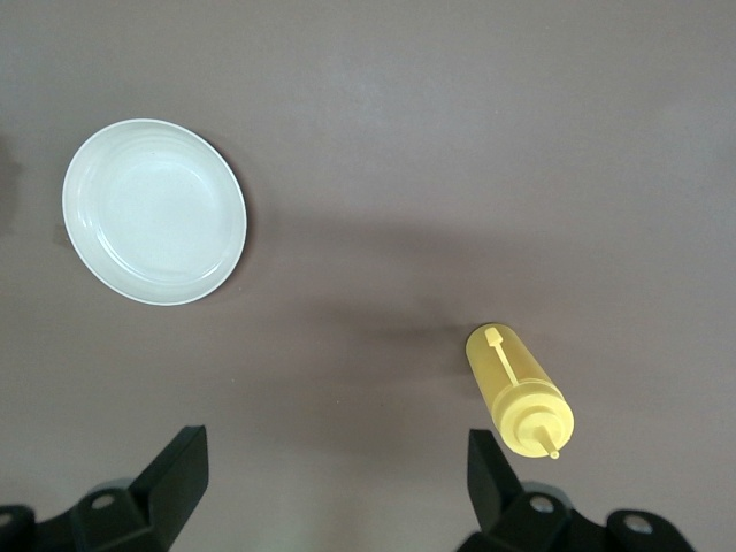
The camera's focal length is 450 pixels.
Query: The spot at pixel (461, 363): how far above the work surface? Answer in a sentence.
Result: Relative to the work surface, the height of the spot at pixel (461, 363) is 0.0 centimeters.
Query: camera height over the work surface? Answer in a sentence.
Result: The lens's height over the work surface is 49.5 centimeters.
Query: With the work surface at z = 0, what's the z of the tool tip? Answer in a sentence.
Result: The fingertips are 35.2 centimeters off the work surface.
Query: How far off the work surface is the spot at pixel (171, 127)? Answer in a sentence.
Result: Measured up from the work surface, the spot at pixel (171, 127) is at 1.8 centimeters.
